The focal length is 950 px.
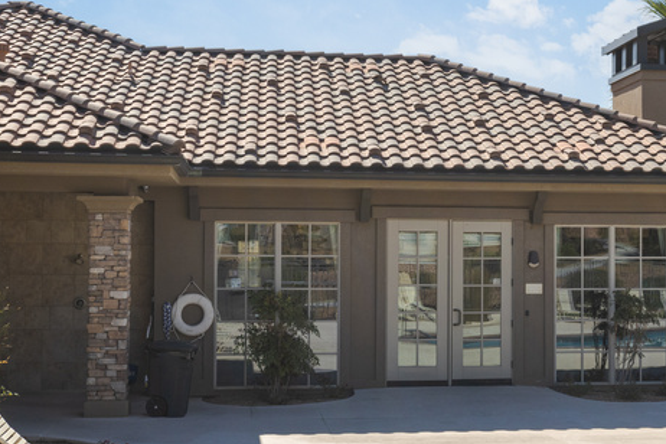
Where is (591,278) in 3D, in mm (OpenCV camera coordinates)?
(4025, 886, 14495)

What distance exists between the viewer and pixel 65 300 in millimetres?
13542

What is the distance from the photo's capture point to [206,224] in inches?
552

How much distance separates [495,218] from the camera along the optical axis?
564 inches

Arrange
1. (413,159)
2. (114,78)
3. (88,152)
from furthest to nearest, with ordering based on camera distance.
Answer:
(114,78)
(413,159)
(88,152)

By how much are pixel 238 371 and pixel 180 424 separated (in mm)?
2515

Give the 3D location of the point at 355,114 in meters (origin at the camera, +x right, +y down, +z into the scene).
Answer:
(0.38, -1.77, 15.74)

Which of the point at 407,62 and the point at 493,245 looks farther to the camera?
the point at 407,62

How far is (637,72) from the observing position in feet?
54.6

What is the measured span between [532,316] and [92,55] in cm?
942

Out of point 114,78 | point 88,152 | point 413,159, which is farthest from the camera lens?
point 114,78

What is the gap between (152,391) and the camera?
1218 centimetres

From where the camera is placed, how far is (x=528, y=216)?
14.4 m

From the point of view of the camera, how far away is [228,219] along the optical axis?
46.0 feet

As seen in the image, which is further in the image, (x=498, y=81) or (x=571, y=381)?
(x=498, y=81)

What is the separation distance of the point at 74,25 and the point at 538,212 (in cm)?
1044

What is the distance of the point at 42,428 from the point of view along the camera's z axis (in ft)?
36.4

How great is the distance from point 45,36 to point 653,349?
12448 mm

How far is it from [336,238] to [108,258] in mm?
3562

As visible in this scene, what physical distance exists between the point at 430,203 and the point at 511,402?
324cm

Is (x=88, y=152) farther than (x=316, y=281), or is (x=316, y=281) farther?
(x=316, y=281)

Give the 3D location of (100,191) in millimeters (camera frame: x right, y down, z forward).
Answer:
(-2976, -394, 12507)

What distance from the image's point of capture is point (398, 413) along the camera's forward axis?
12.2 m
